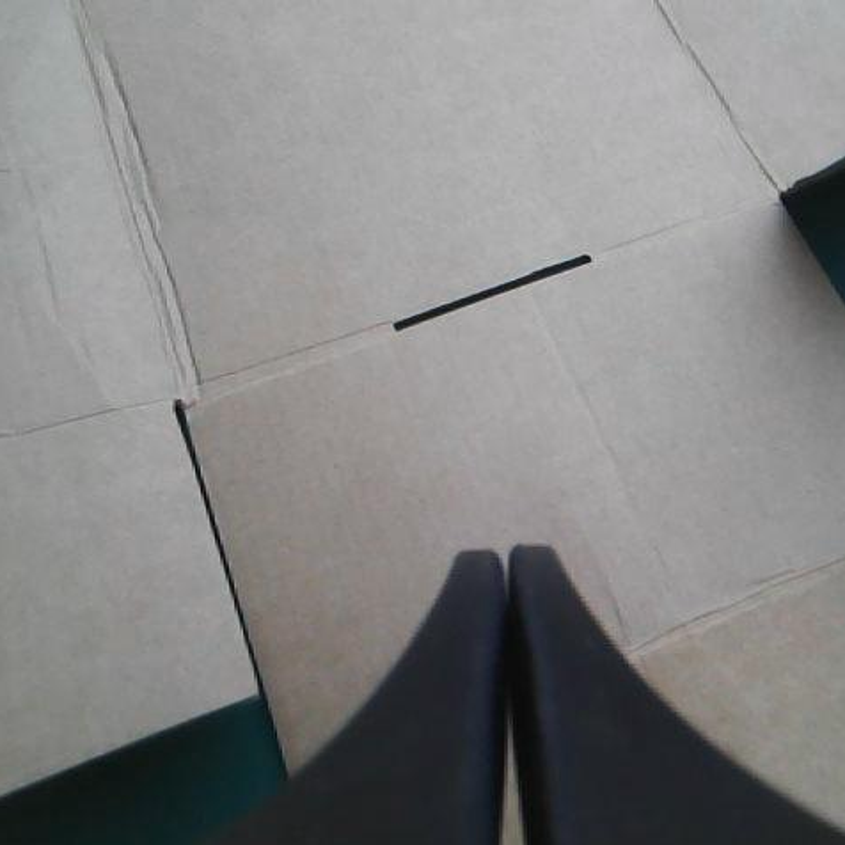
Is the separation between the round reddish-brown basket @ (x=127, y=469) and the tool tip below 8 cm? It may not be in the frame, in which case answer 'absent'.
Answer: absent
